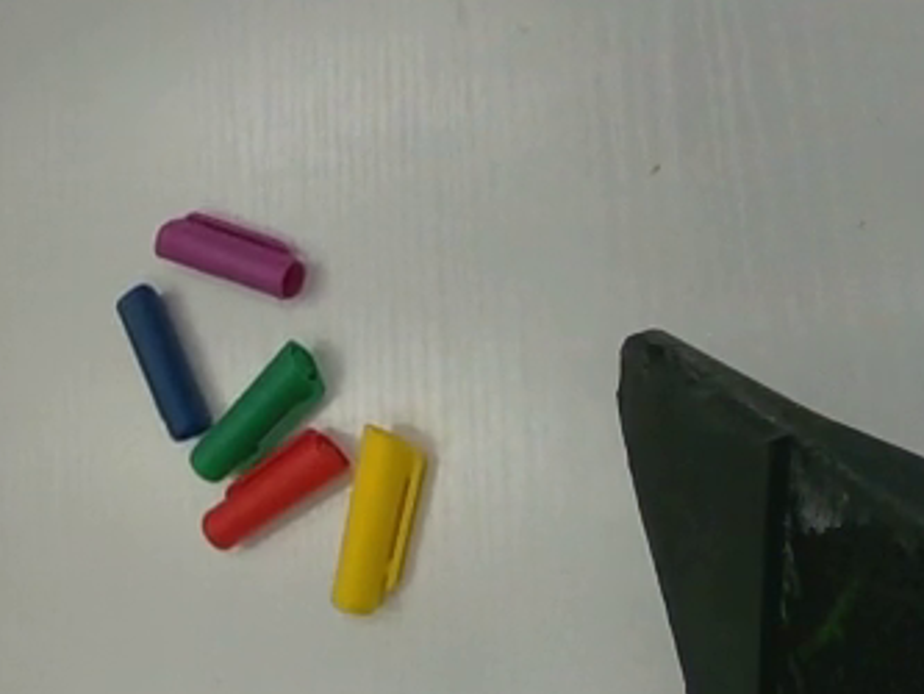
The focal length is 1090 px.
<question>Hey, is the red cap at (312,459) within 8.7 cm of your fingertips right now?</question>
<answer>no</answer>
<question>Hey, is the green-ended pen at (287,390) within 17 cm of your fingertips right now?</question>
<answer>yes</answer>
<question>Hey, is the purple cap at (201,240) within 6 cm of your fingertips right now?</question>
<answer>no</answer>
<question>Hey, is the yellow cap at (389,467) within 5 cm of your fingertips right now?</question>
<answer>no</answer>
